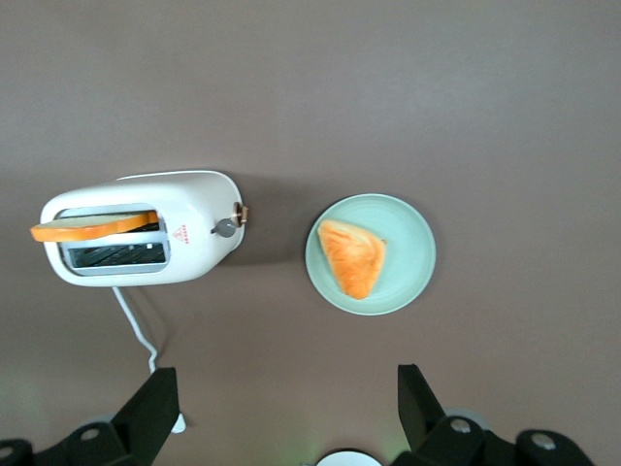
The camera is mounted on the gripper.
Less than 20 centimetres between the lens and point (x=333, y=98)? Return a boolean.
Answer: false
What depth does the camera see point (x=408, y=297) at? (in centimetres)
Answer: 59.7 centimetres
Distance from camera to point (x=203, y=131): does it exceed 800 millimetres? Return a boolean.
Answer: false
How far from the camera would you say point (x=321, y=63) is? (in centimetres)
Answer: 53.8 centimetres
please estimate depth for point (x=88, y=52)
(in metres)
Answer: 0.565 metres
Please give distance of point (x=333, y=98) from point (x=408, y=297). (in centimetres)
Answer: 32.8 centimetres
